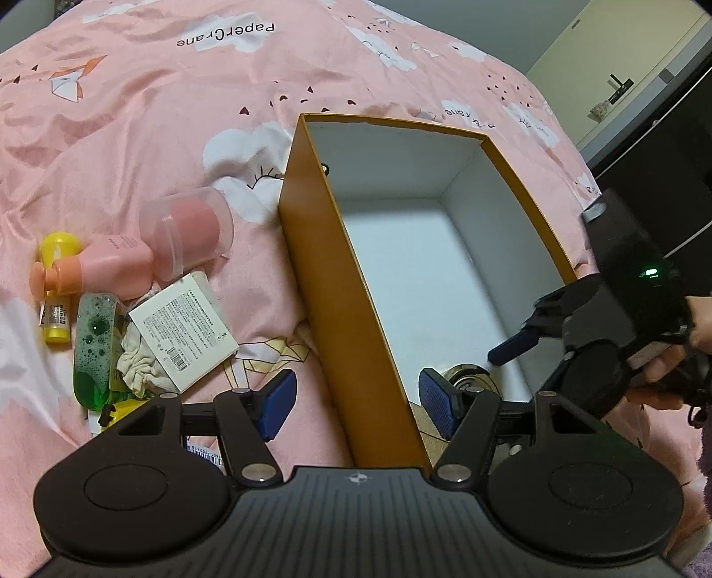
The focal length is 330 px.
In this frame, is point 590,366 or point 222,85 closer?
point 590,366

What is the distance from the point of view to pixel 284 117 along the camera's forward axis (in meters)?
0.34

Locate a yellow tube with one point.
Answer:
(56, 317)

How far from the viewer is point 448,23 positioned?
1.57 metres

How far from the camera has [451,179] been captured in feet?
1.25

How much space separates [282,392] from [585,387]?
166 mm

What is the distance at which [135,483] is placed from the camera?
4.7cm

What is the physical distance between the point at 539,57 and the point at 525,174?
2.49 m

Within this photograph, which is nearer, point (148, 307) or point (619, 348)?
point (619, 348)

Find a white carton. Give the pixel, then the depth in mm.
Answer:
(183, 329), 213 mm

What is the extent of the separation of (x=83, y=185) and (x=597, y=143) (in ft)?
8.07

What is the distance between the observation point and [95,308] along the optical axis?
0.17 meters

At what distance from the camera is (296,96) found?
379 millimetres

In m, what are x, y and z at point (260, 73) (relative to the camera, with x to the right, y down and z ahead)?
(-0.150, -0.348, 0.412)

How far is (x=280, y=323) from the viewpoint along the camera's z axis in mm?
262

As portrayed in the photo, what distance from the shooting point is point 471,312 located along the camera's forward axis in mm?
349

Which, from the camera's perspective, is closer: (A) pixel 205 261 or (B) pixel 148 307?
(B) pixel 148 307

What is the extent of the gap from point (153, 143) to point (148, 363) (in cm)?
20.4

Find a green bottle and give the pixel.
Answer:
(94, 351)

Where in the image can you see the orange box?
(356, 311)

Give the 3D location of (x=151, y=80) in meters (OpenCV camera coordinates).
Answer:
(-0.255, -0.271, 0.285)

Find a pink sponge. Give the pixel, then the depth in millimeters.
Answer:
[187, 231], 213 millimeters

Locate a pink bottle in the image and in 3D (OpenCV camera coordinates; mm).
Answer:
(111, 267), at (-173, -22, 187)
